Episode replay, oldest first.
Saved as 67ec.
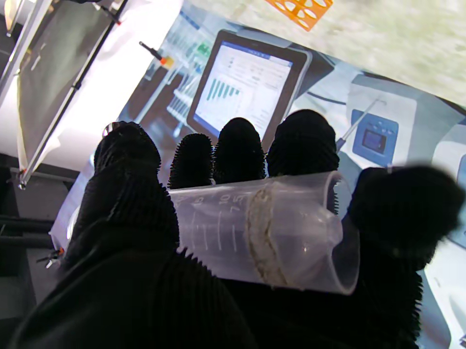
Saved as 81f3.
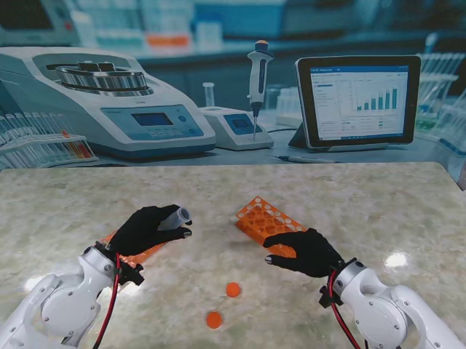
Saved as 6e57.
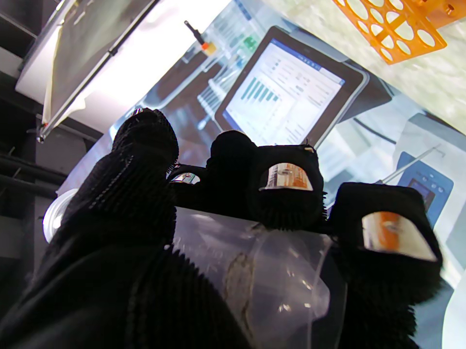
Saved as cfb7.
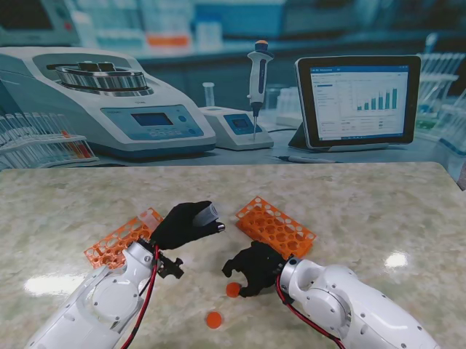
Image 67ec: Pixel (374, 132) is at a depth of 60.8 centimetres.
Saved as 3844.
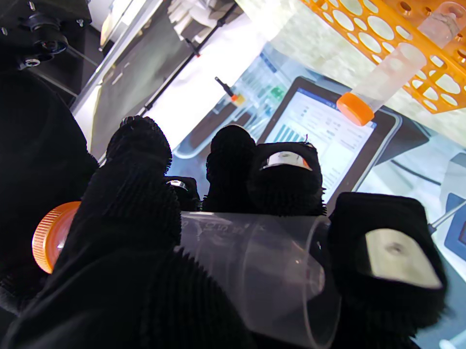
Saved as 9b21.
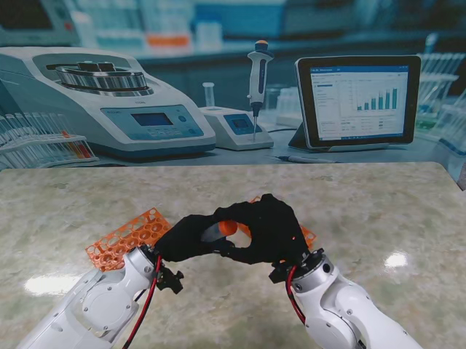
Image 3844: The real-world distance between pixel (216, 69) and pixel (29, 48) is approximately 118.6 centimetres.
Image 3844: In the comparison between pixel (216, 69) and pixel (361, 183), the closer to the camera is pixel (361, 183).
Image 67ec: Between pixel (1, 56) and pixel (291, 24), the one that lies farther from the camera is pixel (1, 56).
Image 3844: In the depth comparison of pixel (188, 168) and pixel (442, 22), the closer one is pixel (442, 22).
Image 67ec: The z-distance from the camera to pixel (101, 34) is 138.5 centimetres.
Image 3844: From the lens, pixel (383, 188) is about 63.9 centimetres away.
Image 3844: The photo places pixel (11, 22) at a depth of 13.3 centimetres.
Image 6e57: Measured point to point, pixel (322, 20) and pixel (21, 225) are 320.6 centimetres apart.
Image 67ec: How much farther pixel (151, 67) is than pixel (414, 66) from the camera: 76.0 centimetres.
